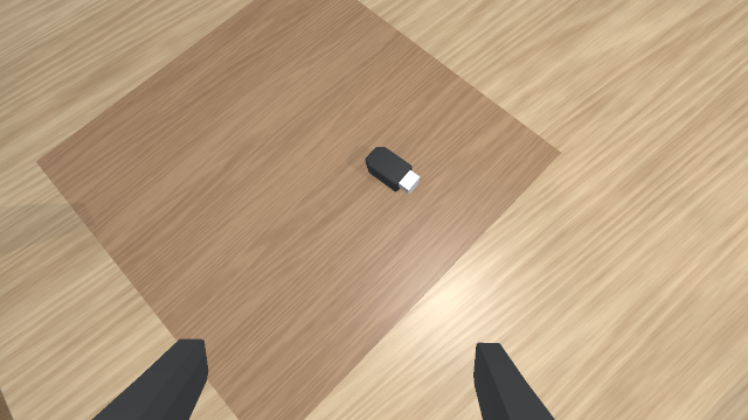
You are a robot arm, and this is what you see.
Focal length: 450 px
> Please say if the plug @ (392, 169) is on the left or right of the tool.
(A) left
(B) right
B
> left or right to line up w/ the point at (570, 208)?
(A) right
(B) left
A
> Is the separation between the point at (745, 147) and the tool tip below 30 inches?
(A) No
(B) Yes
B
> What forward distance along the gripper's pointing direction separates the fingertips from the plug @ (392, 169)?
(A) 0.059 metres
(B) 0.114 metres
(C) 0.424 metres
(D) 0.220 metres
D
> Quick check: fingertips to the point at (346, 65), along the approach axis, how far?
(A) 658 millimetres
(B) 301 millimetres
B
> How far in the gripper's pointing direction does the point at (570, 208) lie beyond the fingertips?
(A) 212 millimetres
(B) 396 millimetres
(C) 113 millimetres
A
